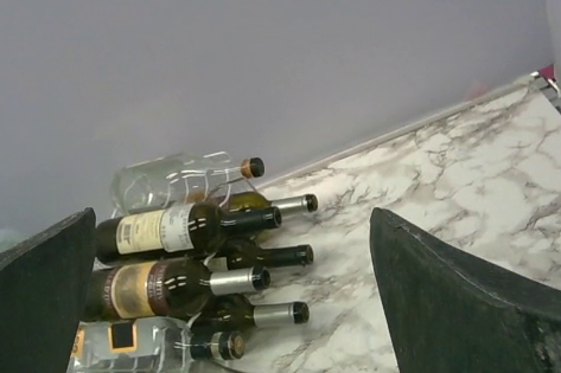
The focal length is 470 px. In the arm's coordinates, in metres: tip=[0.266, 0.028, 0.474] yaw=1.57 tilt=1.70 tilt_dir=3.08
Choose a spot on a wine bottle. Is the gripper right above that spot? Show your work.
Wine bottle: pixel (176, 288)
Where the gripper would land: below the picture
Error right in the picture ≈ -0.250 m
Error up in the picture ≈ 0.219 m
Picture right, in the arm's axes = (cos(yaw), sin(yaw)) = (cos(1.57), sin(1.57)) = (0.001, 1.000)
Picture up, in the arm's axes = (-sin(yaw), cos(yaw)) = (-1.000, 0.001)
Move = error right · picture right + error up · picture up = -0.250 · (0.001, 1.000) + 0.219 · (-1.000, 0.001) = (-0.219, -0.250) m
New position = tip + move = (0.266, 0.028) + (-0.219, -0.250) = (0.047, -0.222) m
Distance to move = √((-0.219)² + (-0.250)²) = 0.332 m
Lined up (within 0.02 m)? 0.332 ≥ 0.02, so no
